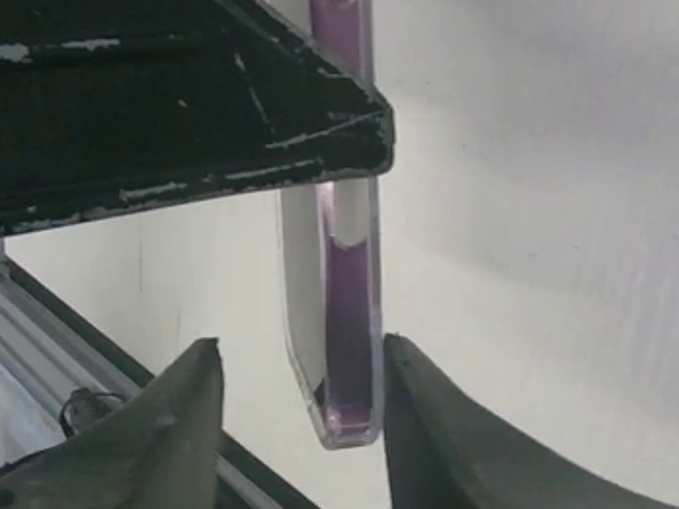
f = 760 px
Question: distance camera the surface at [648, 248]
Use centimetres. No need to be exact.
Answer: About 22 centimetres.

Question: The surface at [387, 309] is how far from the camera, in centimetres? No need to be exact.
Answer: It's about 30 centimetres away.

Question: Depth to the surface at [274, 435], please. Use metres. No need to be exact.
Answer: About 0.37 metres.

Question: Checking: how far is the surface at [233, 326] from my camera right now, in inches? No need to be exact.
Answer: It's 15 inches away.

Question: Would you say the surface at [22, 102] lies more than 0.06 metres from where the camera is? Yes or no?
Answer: yes

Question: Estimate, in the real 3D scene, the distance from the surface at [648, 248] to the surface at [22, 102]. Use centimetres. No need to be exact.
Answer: Roughly 18 centimetres in a straight line.

